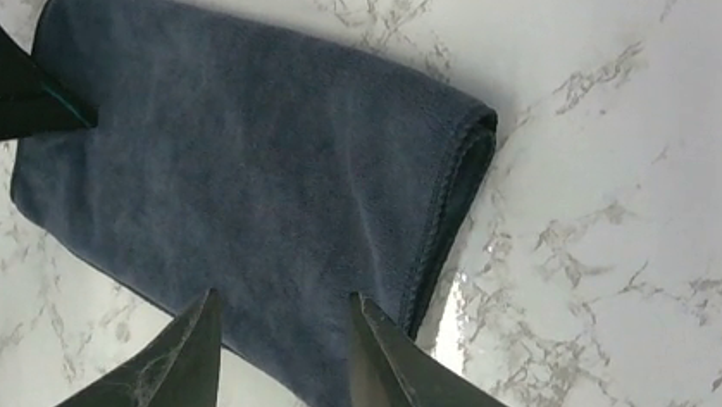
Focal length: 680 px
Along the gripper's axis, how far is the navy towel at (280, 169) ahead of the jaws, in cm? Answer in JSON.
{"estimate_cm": 16.5}

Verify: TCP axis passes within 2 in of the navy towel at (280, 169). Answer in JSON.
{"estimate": false}

